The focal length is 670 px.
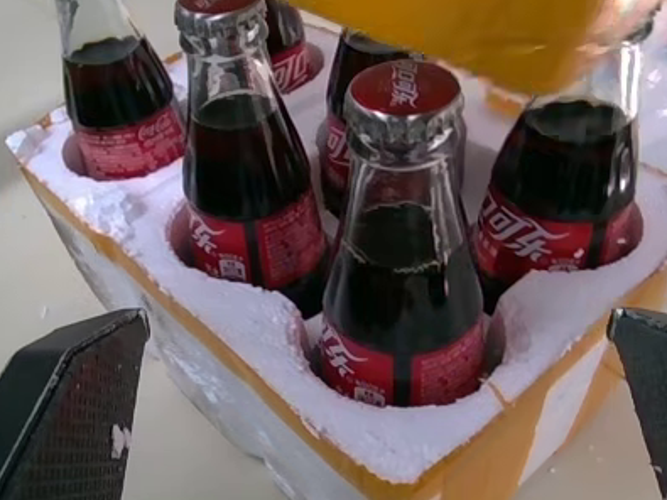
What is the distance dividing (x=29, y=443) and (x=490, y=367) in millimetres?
161

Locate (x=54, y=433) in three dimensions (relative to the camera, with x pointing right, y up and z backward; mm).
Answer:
(-28, -19, -65)

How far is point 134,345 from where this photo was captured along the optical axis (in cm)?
9.3

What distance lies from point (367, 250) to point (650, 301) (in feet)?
0.397

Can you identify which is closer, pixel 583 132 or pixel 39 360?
pixel 39 360

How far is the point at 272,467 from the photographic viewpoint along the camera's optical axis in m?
0.253

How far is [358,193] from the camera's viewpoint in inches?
6.67

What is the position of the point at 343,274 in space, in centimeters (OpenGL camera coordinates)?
(0.3, -0.7, -18.4)

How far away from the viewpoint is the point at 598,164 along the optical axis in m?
0.216

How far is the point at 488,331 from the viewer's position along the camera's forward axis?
0.215m

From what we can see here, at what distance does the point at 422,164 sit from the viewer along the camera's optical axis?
15.8 cm

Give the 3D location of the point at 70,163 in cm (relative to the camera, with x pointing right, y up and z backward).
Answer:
(-11.9, 3.9, -29.7)

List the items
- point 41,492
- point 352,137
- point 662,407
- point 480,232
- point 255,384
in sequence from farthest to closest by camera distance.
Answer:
1. point 480,232
2. point 255,384
3. point 352,137
4. point 662,407
5. point 41,492

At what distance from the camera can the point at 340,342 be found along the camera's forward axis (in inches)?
7.67

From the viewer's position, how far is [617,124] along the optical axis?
0.698 feet

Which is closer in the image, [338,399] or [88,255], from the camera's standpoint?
[338,399]

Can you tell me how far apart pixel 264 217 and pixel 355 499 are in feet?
0.321

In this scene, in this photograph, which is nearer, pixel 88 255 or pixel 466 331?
pixel 466 331

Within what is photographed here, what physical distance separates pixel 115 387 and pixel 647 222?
0.680 ft

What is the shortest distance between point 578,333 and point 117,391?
15.7 centimetres

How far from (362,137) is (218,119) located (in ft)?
0.244

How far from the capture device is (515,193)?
0.756 ft

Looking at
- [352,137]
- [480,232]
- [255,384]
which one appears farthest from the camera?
[480,232]
